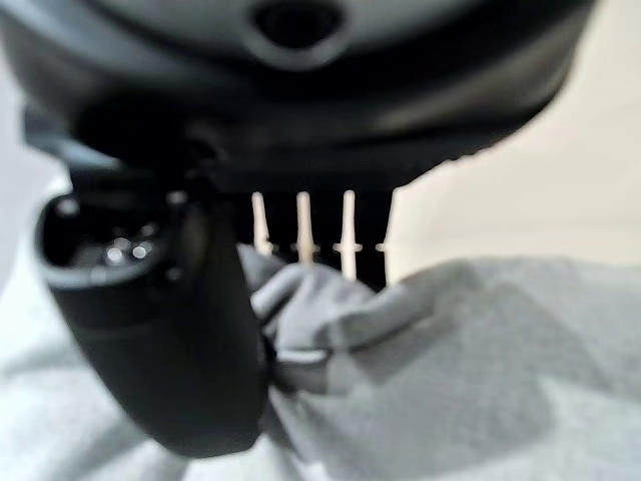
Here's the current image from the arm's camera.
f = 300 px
i need the depth for the point at (171, 31)
Use cm. Digits only.
Answer:
4.1
Work out how far the point at (467, 348) is from the camera's viewpoint. Use cm. Digits only.
Answer:
10.3
Work out how much farther the point at (329, 449) lies from the camera than the point at (117, 230) does. Use cm. Digits only.
Answer:
3.8
Please tell me the depth of the point at (336, 137) as seen from the camera. Use cm. Digits only.
Answer:
5.3
Please give distance of the point at (373, 380) from the point at (329, 449). Use cm. Digits only.
Answer:
2.5
distance from camera to the point at (373, 380)? Use cm. Digits only.
Answer:
10.0
What's the camera depth reading for the point at (310, 315)? Use cm. Digits only.
Answer:
10.5
